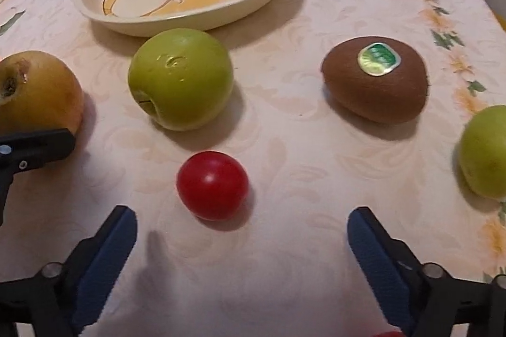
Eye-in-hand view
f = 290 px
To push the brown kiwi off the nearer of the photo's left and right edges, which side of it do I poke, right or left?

left

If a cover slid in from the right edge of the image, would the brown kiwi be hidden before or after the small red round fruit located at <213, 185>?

before

